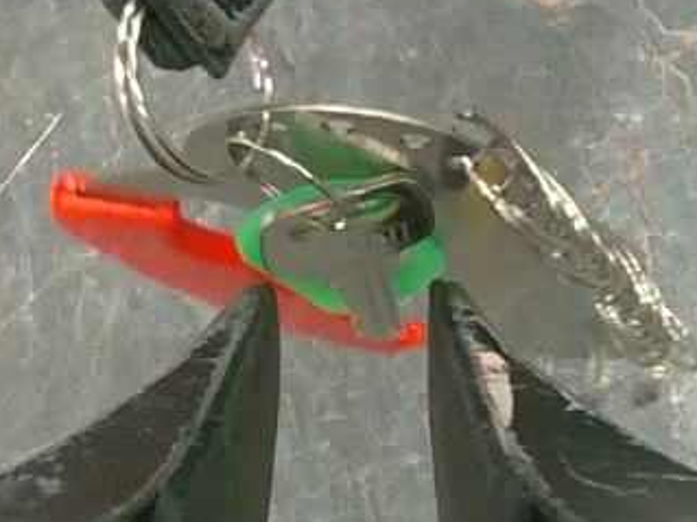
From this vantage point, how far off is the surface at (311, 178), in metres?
The surface at (311, 178) sits about 0.143m away.
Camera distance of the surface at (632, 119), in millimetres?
The surface at (632, 119) sits about 439mm away.
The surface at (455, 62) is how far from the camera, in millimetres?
It's about 484mm away.
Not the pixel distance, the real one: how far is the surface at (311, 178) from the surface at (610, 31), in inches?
Straight line: 14.1in.
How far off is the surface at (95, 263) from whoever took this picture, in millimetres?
The surface at (95, 263) sits about 520mm away.
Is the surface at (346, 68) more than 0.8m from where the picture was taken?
no
